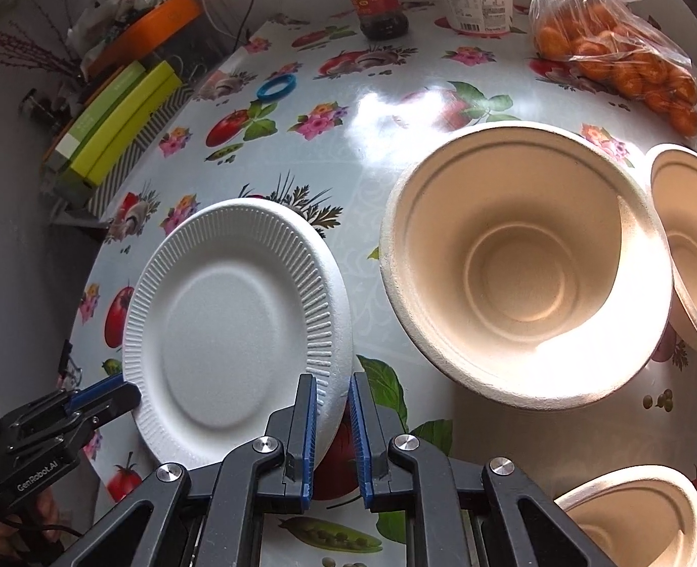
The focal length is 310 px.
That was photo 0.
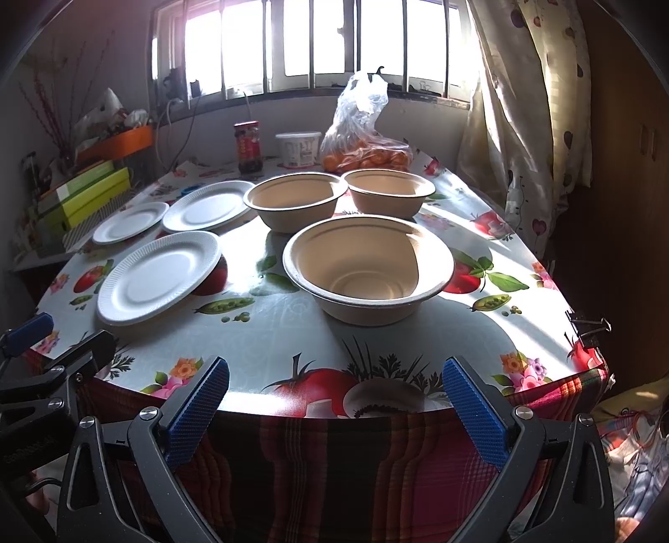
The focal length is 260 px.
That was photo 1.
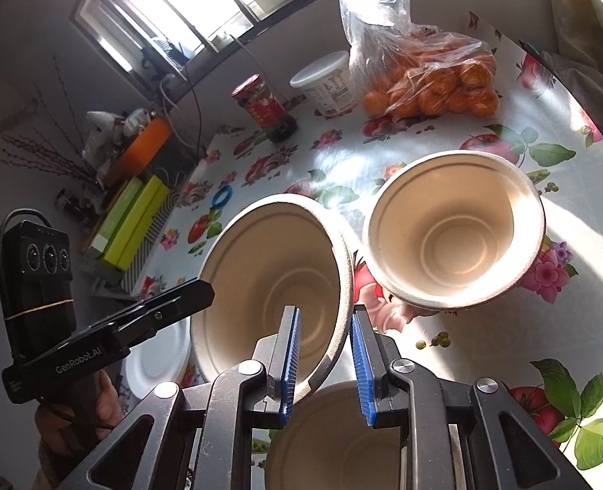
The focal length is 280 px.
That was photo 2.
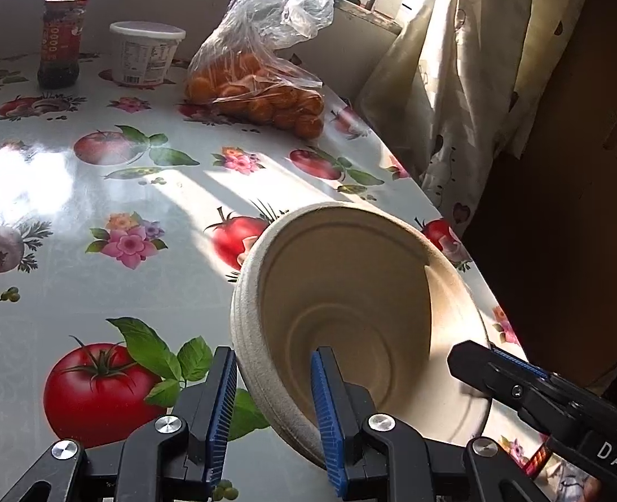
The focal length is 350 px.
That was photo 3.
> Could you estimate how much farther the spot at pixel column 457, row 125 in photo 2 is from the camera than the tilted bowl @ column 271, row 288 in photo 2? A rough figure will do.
70mm, approximately.
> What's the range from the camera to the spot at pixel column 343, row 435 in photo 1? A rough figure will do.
Roughly 129mm.
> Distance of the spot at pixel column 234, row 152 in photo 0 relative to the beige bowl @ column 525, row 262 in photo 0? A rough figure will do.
Approximately 287mm.
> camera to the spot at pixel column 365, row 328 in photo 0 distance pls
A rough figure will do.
Looks like 167mm.
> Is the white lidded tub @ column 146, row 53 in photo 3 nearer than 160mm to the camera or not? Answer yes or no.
no
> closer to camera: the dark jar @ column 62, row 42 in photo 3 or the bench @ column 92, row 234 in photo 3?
The bench, it seems.
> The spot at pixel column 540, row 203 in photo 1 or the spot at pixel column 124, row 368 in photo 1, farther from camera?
Farther: the spot at pixel column 540, row 203 in photo 1
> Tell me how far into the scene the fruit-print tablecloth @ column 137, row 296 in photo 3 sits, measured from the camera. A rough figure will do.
Approximately 201mm.
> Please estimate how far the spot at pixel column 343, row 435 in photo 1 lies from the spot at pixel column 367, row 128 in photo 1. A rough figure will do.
My estimate is 571mm.
